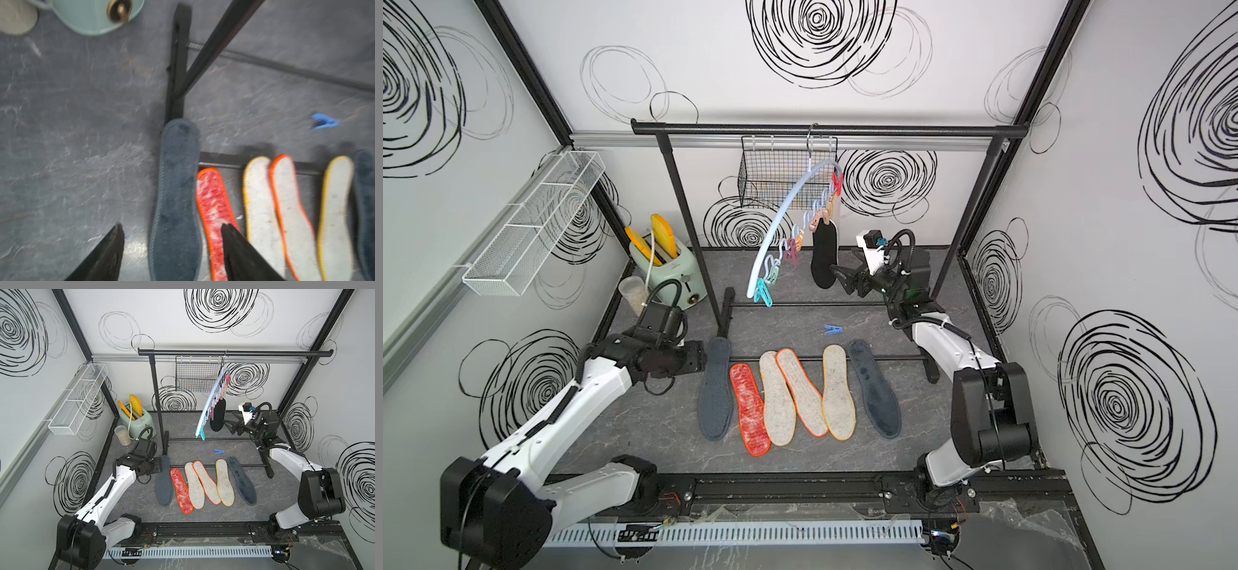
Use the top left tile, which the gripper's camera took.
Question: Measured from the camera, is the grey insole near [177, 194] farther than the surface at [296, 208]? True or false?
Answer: false

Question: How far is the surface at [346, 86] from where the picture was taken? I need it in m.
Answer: around 0.397 meters

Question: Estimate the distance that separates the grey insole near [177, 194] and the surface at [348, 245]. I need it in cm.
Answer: around 35.9 centimeters

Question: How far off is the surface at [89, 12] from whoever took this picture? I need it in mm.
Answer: around 192 millimeters

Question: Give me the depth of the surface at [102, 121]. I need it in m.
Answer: around 0.229 meters

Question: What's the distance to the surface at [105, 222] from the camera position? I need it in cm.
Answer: around 21.5 centimeters

